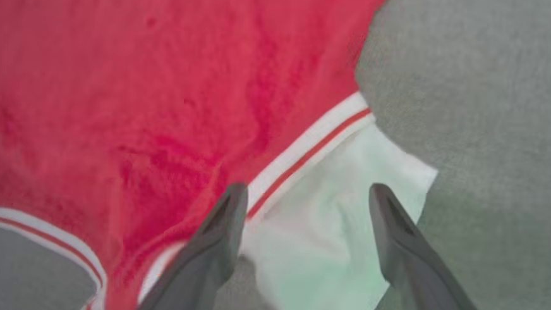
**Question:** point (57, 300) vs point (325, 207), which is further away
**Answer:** That's point (57, 300).

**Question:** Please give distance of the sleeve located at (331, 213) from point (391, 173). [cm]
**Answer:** Around 4.2 cm, point to point.

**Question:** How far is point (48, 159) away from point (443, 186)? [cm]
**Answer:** They're about 24.5 cm apart.

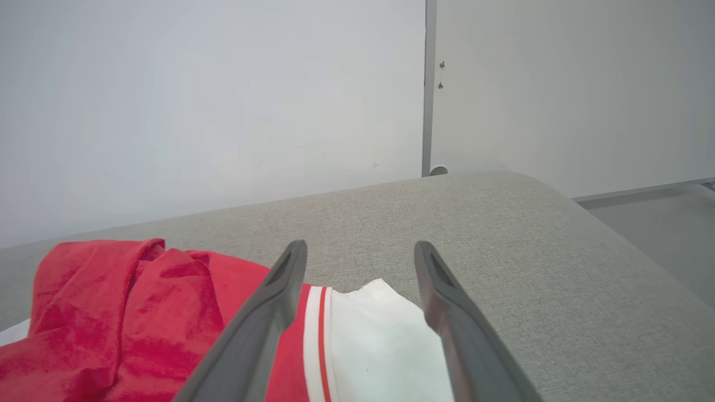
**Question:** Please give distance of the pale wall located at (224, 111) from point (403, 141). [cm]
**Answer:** Around 33.5 cm, point to point.

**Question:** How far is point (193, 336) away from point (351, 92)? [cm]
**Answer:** They're about 44.6 cm apart.

